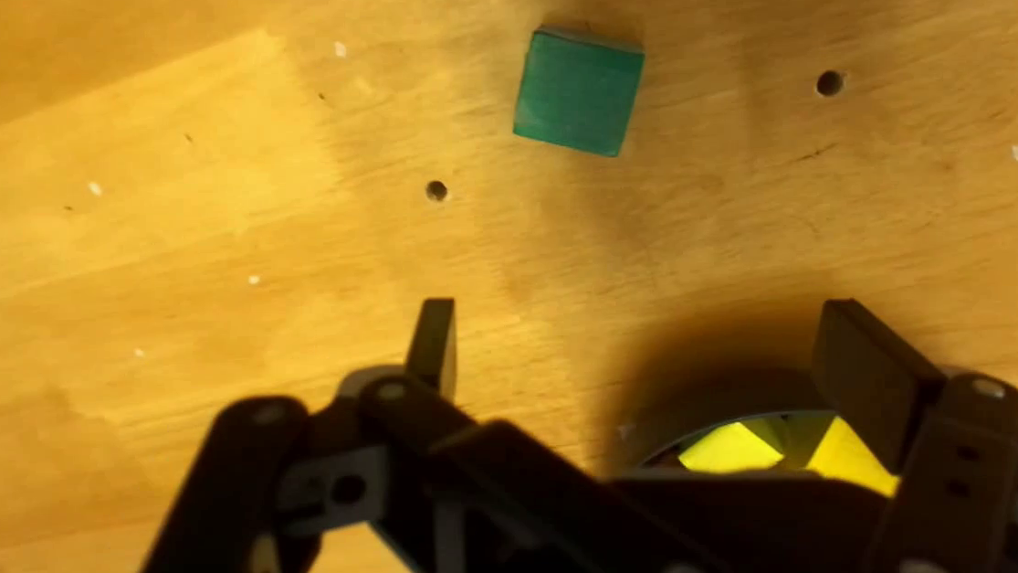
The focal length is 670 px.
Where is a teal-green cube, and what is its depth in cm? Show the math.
Position in the image: (582, 68)
Edges: (564, 145), (591, 35)
Apparent size = √((591 - 564)² + (145 - 35)²) = 113 px
Physical size ≈ 3.8 cm
Depth = focal length × physical size / apparent size = 670 × 3.8 / 113 = 22.5 cm
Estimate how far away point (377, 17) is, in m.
0.260
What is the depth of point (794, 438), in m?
0.283
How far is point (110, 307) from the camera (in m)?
0.335
